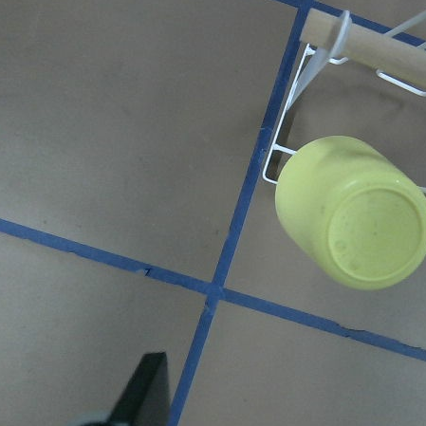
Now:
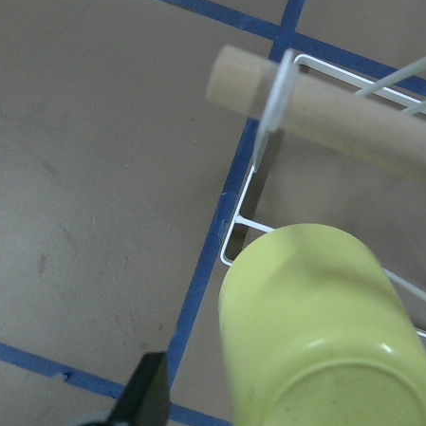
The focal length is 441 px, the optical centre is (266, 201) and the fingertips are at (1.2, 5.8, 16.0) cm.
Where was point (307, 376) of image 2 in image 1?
[354, 196]
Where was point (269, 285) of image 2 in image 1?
[320, 164]
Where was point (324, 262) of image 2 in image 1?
[354, 150]
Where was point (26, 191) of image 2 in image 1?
[109, 130]
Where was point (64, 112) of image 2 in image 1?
[136, 67]
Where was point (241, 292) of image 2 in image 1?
[300, 172]
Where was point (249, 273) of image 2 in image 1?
[303, 162]
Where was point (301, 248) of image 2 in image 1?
[337, 146]
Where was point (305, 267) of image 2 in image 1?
[344, 150]
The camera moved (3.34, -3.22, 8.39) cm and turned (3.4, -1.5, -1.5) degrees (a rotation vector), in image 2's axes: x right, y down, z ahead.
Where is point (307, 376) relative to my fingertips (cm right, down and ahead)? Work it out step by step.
In image 1: (354, 196)
Lens distortion: small
Corrected for the turn = (354, 196) rotated by (-3.4, 1.5, 1.5) degrees = (366, 225)
Shift in y = 225 - 376 = -151 px
Pixels from centre = 225 - 201 = 24 px
Depth = (focal length × move down - pixels from centre × move ahead) / shift = (441 × (-3.22) - 24 × 8.39) / (-151) = (-1420.02 - 201.36) / (-151) = -1621.38 / (-151) = 10.7 cm
Right of the camera = (x - centre x) × depth / focal length = (307 - 266) × 10.7 / 441 = 1.0 cm
Down from the camera = (y - centre y) × depth / focal length = (376 - 201) × 10.7 / 441 = 4.2 cm
From the fingertips = (right, down, depth) - fingertips = (1.0, 4.2, 10.7) - (1.2, 5.8, 16.0) = (-0.2, -1.6, -5.3) cm
Between the fingers? no
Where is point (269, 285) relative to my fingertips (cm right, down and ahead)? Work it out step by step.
In image 1: (320, 164)
Lens distortion: small
Corrected for the turn = (320, 164) rotated by (-3.4, 1.5, 1.5) degrees = (332, 192)
Shift in y = 192 - 285 = -93 px
Pixels from centre = 192 - 201 = -9 px
Depth = (focal length × move down - pixels from centre × move ahead) / shift = (441 × (-3.22) - (-9) × 8.39) / (-93) = (-1420.02 - (-75.51)) / (-93) = -1344.51 / (-93) = 14.5 cm
Right of the camera = (x - centre x) × depth / focal length = (269 - 266) × 14.5 / 441 = 0.1 cm
Down from the camera = (y - centre y) × depth / focal length = (285 - 201) × 14.5 / 441 = 2.8 cm
From the fingertips = (right, down, depth) - fingertips = (0.1, 2.8, 14.5) - (1.2, 5.8, 16.0) = (-1.1, -3.0, -1.5) cm
Between the fingers? no
